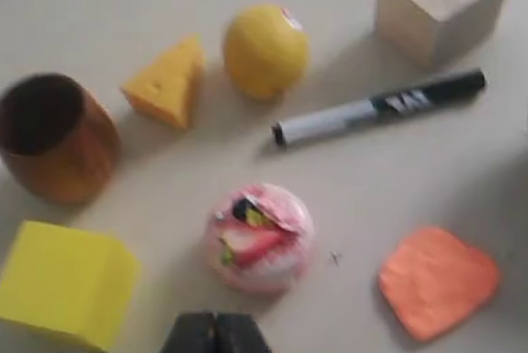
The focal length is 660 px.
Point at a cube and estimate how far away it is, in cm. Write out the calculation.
Location: (65, 283)
Edges: (7, 262), (128, 300)
Size in pixels = sqrt((128 - 7)**2 + (300 - 262)**2) = 127 px
Real size ~ 8.0 cm
Depth = focal length * real size / size in pixels = 660 * 8.0 / 127 = 41.6 cm
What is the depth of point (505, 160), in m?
0.43
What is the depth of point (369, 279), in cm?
41.7
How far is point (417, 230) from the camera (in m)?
0.42
